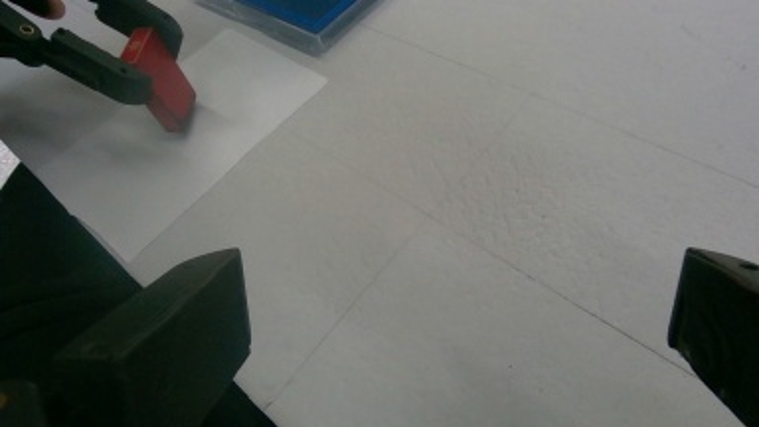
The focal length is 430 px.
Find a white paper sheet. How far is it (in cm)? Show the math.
Pixel: (131, 174)
Edges: (79, 218), (267, 49)
Span in pixels = √((267 - 79)² + (218 - 49)²) = 253 px
Real span ≈ 14.9 cm
Distance from the camera = focal length × real span / span in pixels = 430 × 14.9 / 253 = 25.3 cm
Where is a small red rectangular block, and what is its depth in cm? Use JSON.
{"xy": [147, 54], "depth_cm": 21.6}
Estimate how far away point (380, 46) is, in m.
0.266
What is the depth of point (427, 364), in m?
0.170
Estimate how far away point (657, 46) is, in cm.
23.7
